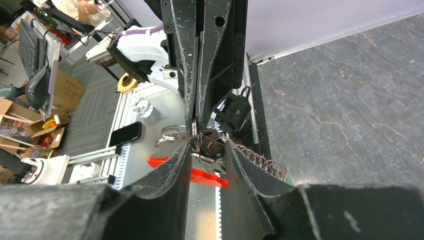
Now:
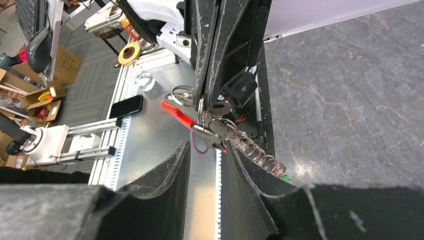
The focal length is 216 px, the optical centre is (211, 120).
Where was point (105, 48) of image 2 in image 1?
[106, 75]
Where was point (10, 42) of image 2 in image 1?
[17, 73]
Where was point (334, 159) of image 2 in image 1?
[334, 180]
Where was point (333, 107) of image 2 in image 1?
[329, 126]
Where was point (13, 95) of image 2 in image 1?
[18, 125]
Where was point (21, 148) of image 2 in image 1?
[22, 180]
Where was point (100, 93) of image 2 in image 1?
[103, 118]
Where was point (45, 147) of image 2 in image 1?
[46, 178]
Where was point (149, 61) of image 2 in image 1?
[146, 88]
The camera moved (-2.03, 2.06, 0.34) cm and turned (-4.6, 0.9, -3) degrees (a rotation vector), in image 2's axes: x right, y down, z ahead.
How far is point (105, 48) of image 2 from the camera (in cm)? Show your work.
In image 1: (106, 75)
Lens distortion: small
With the camera's turn undone = (106, 75) rotated by (4.6, -0.9, 3) degrees = (103, 50)
Shift in x = 103 - 105 = -2 px, too small to triangulate
Estimated depth ≈ 275.2 cm
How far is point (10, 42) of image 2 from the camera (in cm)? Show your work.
In image 1: (17, 73)
Lens distortion: small
With the camera's turn undone = (17, 73) rotated by (4.6, -0.9, 3) degrees = (9, 43)
Shift in x = 9 - 10 = -1 px, too small to triangulate
Estimated depth ≈ 326.6 cm
